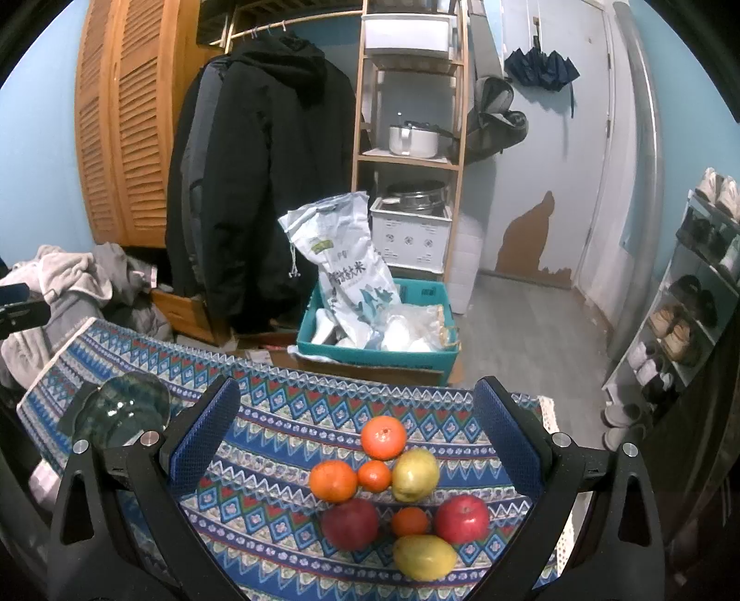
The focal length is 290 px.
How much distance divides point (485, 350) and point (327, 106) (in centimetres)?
107.1

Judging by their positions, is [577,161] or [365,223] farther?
[577,161]

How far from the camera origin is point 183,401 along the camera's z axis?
430 millimetres

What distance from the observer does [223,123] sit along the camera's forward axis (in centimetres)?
51.9

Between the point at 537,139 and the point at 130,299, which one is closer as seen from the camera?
the point at 130,299

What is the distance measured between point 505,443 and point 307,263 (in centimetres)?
61.7

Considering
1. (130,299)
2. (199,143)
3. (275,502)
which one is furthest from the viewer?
(130,299)

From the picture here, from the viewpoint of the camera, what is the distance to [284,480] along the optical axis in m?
0.34

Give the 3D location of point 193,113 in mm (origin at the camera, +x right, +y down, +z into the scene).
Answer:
(-442, -497, 551)

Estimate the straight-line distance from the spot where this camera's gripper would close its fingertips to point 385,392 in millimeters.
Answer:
350

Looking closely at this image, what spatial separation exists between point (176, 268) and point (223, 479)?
0.64 meters

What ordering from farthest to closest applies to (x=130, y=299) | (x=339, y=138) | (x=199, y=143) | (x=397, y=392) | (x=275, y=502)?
(x=130, y=299)
(x=339, y=138)
(x=199, y=143)
(x=397, y=392)
(x=275, y=502)

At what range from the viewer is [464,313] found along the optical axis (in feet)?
4.19

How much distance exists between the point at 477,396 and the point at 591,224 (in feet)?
6.03

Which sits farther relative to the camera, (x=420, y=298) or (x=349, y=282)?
(x=420, y=298)

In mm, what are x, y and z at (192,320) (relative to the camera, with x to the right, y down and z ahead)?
(-645, 84, 978)

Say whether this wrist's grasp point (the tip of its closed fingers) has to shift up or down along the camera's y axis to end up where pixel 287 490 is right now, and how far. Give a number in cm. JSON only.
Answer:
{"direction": "down", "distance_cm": 23.3}

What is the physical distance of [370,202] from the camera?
0.96 m

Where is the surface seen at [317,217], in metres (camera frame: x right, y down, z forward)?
(-0.090, -0.180, 0.607)

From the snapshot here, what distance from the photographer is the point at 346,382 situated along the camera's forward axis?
0.48m

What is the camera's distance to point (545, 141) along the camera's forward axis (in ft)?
3.60

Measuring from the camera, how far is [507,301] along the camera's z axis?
4.521 ft

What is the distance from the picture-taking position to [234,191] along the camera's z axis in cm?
57.6

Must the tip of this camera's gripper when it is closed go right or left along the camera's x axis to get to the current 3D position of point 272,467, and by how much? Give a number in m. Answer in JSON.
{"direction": "left", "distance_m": 0.127}

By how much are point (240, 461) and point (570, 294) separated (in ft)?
6.21

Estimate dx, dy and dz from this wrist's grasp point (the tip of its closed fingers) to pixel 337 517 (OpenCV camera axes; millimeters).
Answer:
(-24, 211, 124)

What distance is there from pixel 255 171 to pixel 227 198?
0.09 m
